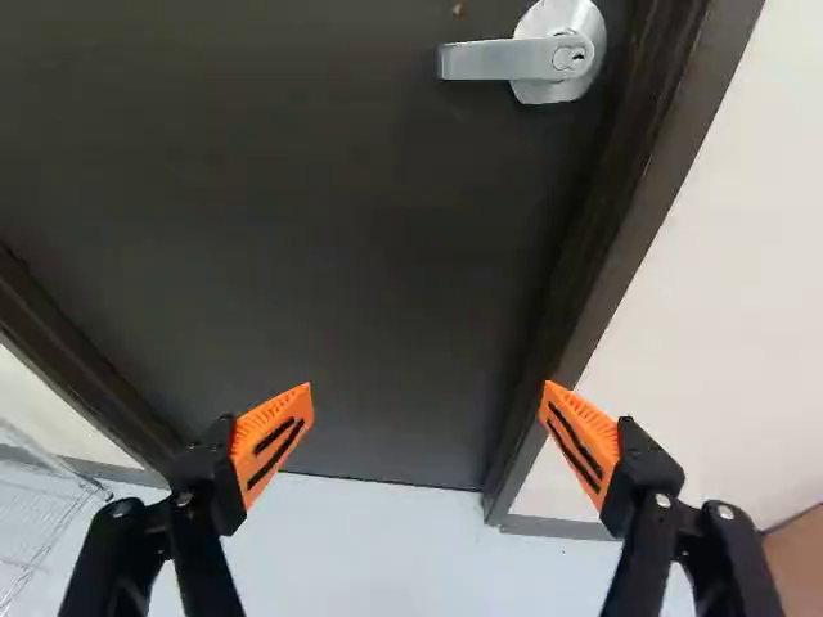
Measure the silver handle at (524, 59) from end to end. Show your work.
True size ≈ 11.9 cm
Endpoints: (439, 66), (593, 55)
Size in the image = √((593 - 439)² + (66 - 55)²) = 154 px
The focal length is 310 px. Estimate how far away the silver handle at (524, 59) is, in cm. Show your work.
Depth = focal length · true size / size in the image = 310 · 11.9 / 154 = 24.0 cm
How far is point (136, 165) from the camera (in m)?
0.386
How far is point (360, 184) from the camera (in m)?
0.370
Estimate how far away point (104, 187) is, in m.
0.408
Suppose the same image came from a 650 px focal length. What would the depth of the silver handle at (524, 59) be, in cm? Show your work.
Depth = focal length · true size / size in the image = 650 · 11.9 / 154 = 50.2 cm
